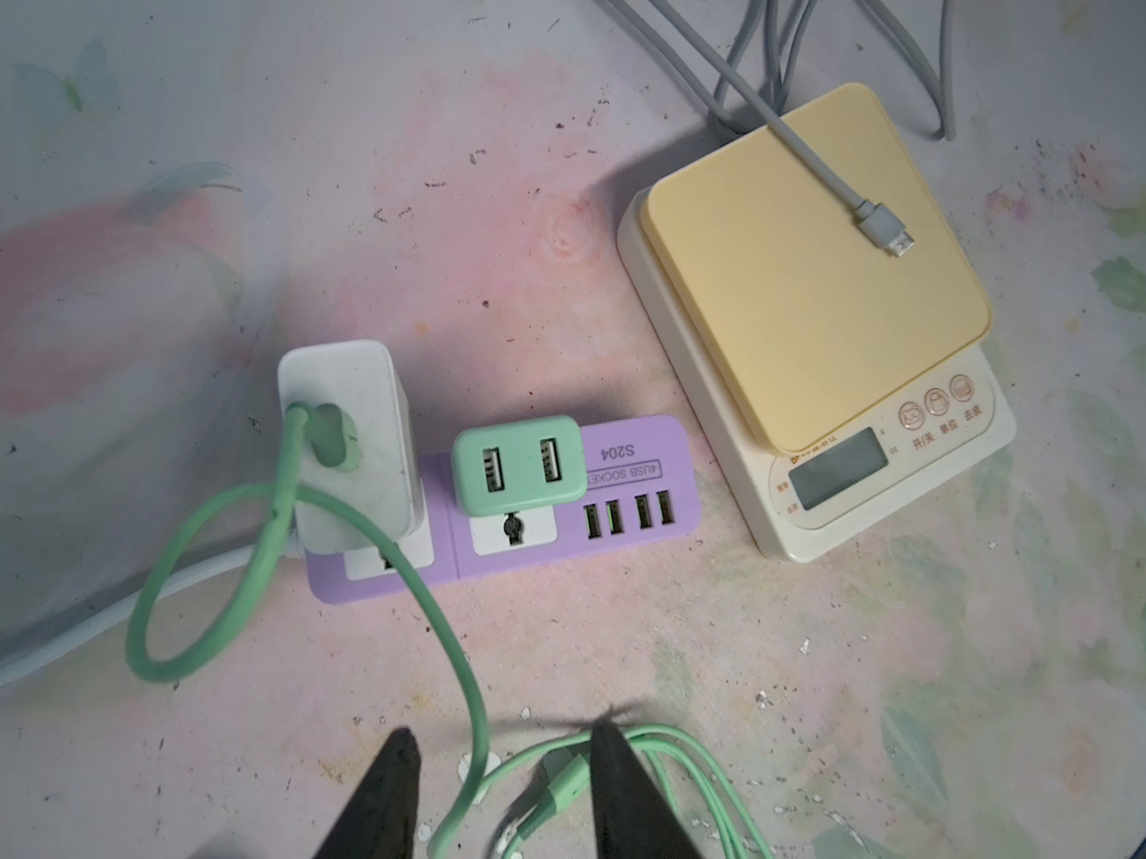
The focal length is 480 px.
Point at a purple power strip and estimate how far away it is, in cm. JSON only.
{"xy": [637, 475], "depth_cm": 19.6}
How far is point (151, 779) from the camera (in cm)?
19.6
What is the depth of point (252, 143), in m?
0.222
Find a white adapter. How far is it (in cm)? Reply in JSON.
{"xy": [383, 394], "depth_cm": 13.2}
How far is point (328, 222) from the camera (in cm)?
22.2
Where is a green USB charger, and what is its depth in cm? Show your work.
Position in the image: (515, 473)
Endpoints: (454, 476), (584, 457)
Size in pixels = sqrt((584 - 454)^2 + (476 - 457)^2) = 131 px
Actual size ≈ 4.0 cm
Distance = focal length * actual size / size in pixels = 480 * 4.0 / 131 = 14.7 cm
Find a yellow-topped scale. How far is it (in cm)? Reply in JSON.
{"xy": [814, 283], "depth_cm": 20.6}
